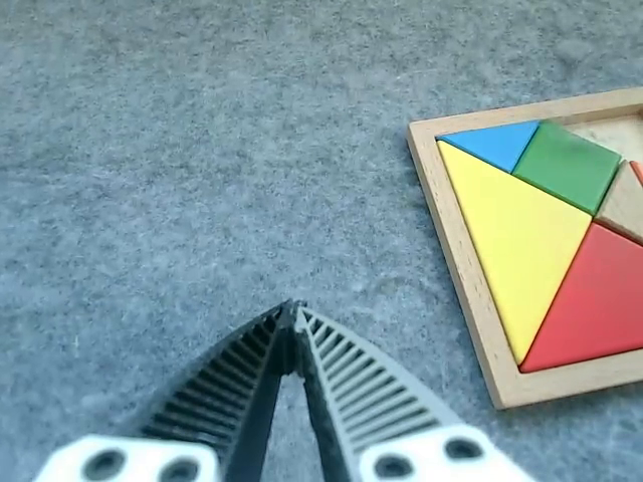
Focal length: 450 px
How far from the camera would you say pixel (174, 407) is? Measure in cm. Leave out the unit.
8.6
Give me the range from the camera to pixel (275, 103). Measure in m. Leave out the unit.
0.214
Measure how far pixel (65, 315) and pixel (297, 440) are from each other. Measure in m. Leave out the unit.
0.099
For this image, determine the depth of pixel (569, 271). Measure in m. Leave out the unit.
0.167
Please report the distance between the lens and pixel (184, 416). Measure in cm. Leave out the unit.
8.4
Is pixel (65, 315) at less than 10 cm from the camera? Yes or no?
no
